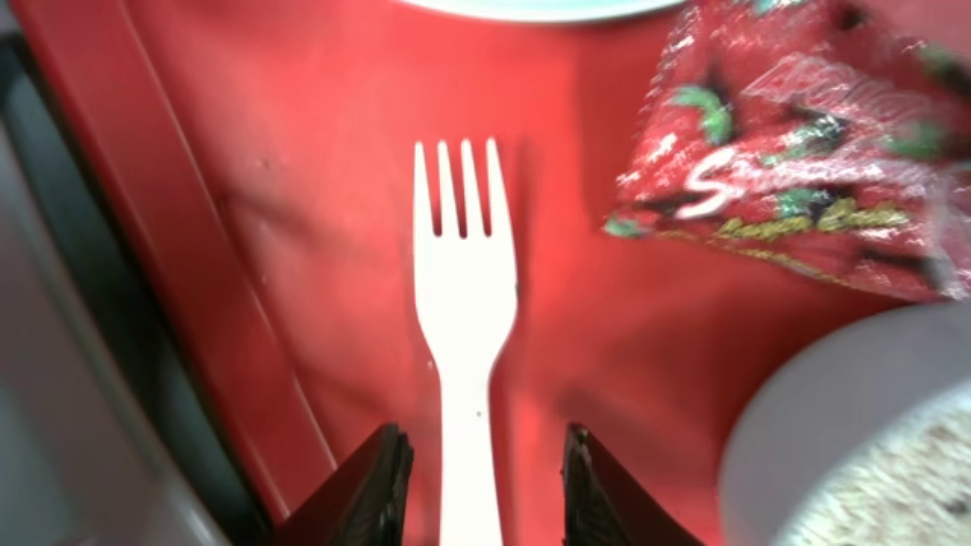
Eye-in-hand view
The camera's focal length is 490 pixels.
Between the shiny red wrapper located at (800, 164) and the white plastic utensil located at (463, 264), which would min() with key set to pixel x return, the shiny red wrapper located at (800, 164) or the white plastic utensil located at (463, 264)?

the white plastic utensil

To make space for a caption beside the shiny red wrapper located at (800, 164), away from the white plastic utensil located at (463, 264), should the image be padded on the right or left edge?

right

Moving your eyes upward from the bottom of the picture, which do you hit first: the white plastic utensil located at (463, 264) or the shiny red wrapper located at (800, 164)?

the white plastic utensil

